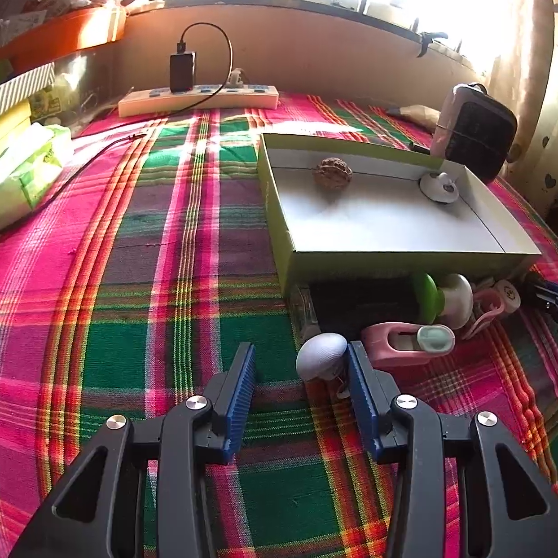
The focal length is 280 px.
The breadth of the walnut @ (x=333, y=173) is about 28 mm.
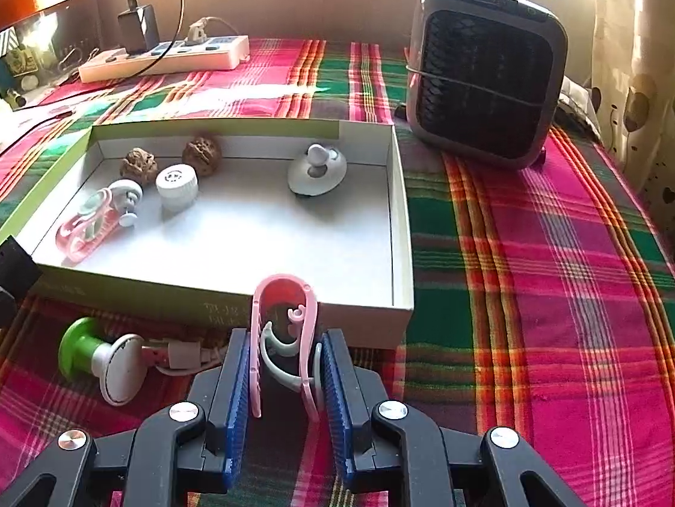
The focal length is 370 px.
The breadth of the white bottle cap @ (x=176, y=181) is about 26 mm.
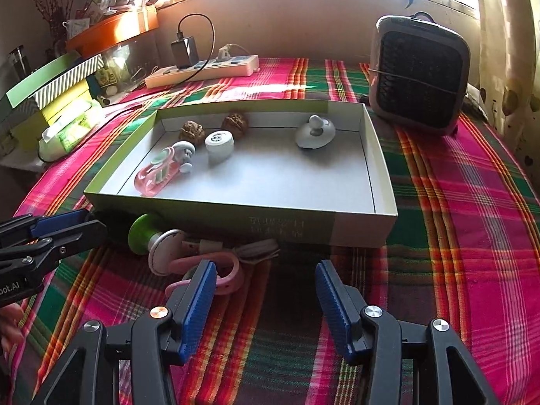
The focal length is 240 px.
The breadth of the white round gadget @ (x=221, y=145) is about 26 mm.
